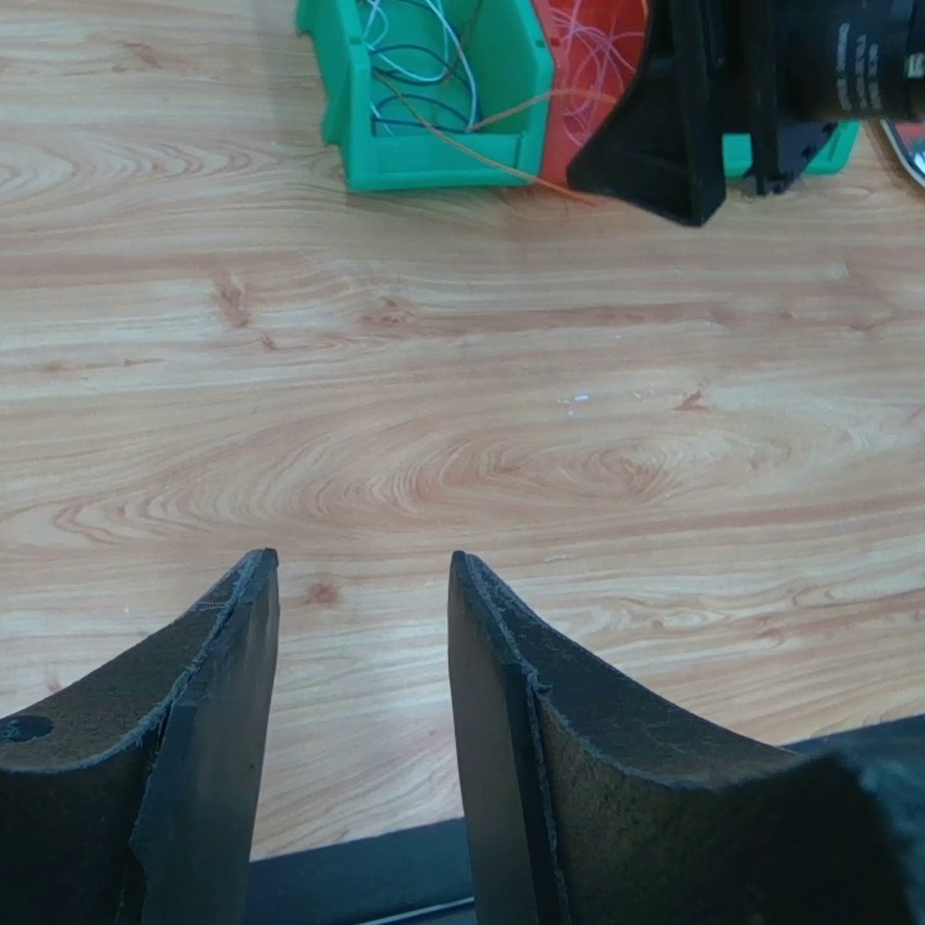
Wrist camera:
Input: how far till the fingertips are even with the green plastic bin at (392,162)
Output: 362 millimeters
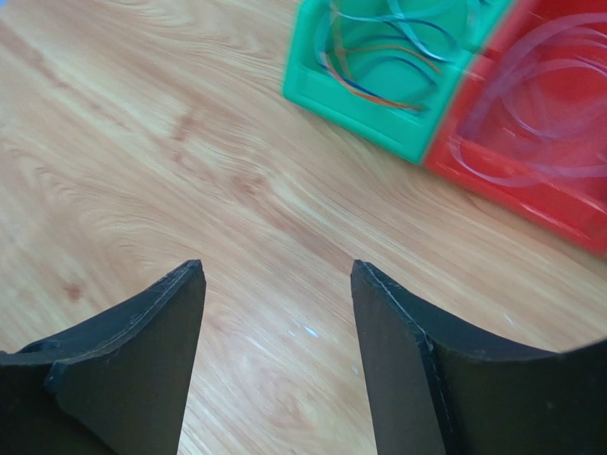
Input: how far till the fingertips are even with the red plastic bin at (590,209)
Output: 72 millimeters
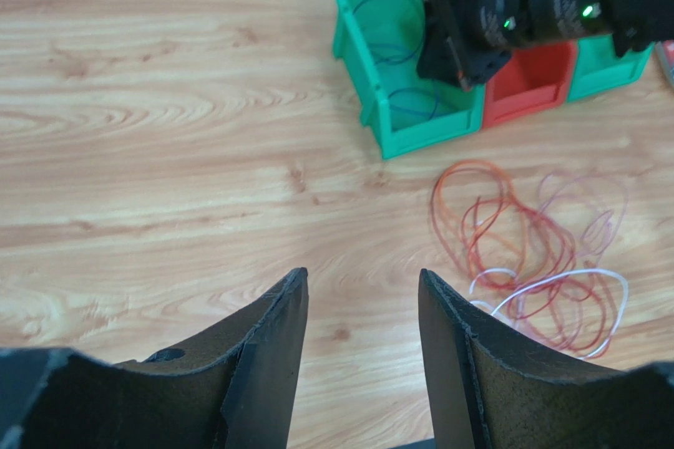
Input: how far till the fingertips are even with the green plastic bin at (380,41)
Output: 407 millimeters
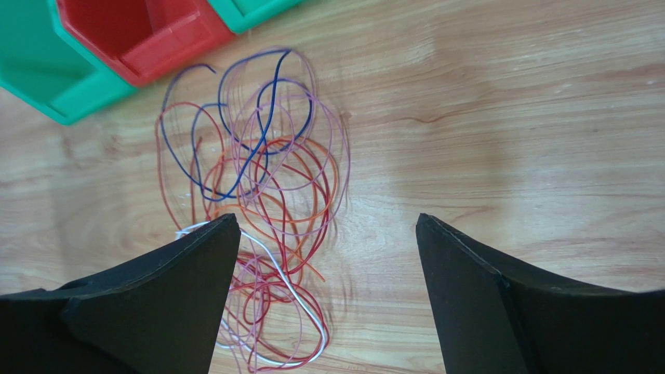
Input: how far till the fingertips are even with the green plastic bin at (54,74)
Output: 221 millimeters
